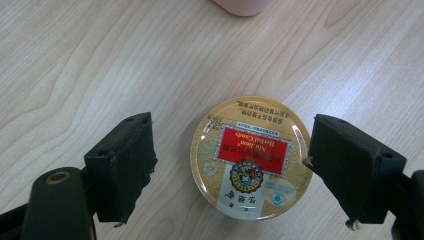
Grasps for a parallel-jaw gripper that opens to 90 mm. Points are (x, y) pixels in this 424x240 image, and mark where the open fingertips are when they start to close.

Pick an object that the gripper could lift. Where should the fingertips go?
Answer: [[226, 224], [265, 89]]

